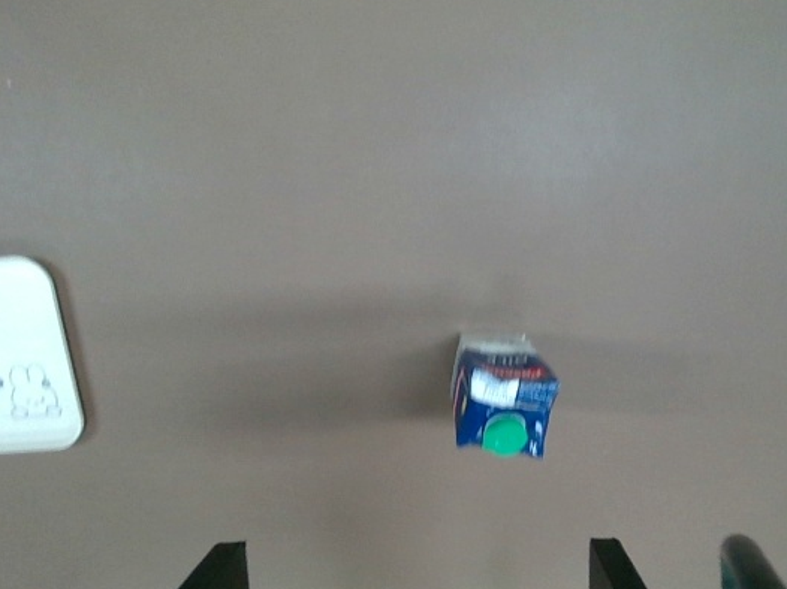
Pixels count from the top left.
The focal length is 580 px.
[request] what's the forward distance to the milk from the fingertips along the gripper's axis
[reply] 27.4 centimetres.
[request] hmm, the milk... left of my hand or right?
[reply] Right.
